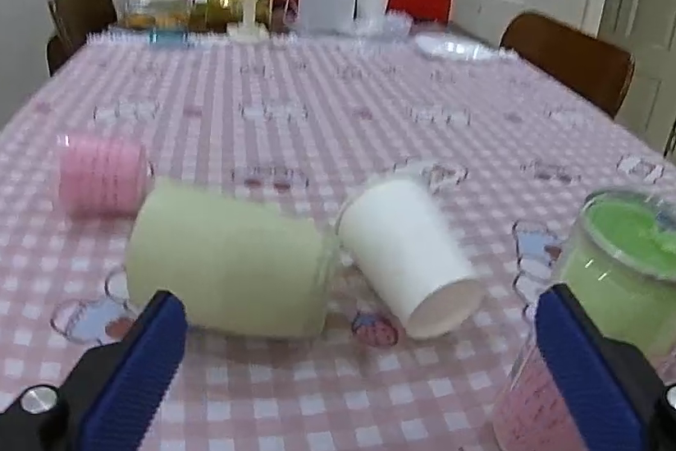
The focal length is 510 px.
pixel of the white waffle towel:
Not visible
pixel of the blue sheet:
Not in view
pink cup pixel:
101,177
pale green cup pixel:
228,271
